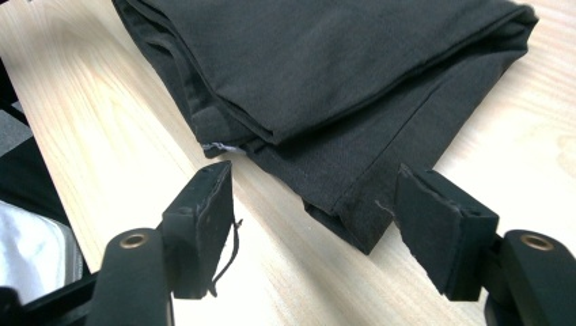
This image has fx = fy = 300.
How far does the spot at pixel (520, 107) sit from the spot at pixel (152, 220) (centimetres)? 24.3 cm
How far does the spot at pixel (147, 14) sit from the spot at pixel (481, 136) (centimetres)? 23.0 cm
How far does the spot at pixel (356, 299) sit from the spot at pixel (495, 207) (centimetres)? 8.9 cm
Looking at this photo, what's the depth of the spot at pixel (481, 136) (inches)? 7.0 in
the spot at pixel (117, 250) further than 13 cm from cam no
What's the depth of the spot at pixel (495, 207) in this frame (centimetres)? 15.6 cm
